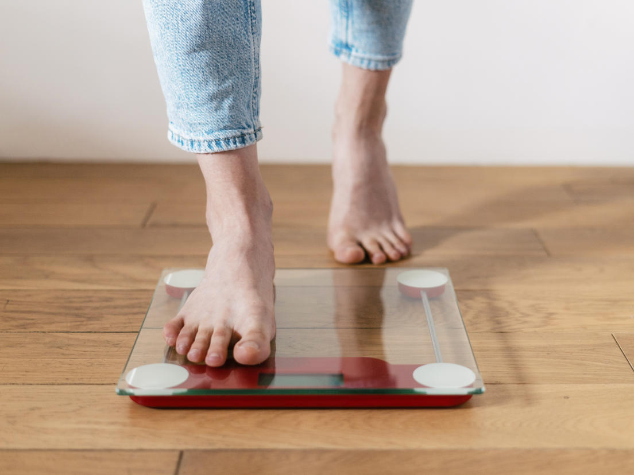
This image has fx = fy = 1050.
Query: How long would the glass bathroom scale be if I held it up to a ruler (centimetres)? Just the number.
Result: 30.0
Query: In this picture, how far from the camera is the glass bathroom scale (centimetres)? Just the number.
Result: 94.5
